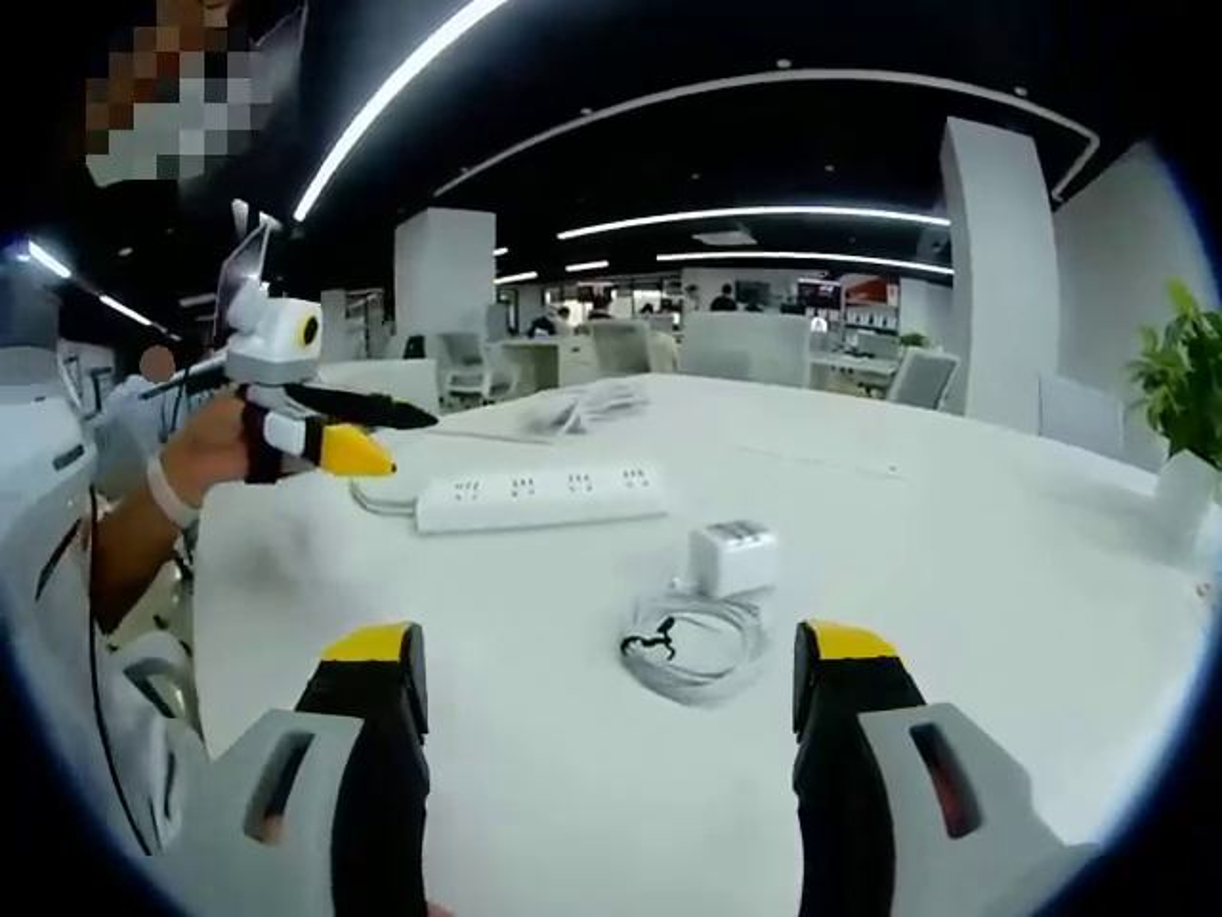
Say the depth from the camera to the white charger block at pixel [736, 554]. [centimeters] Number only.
20.9
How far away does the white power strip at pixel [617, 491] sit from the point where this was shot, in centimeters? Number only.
32.3
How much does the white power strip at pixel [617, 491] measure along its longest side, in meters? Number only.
0.204
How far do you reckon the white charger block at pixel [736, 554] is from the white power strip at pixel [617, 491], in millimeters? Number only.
132
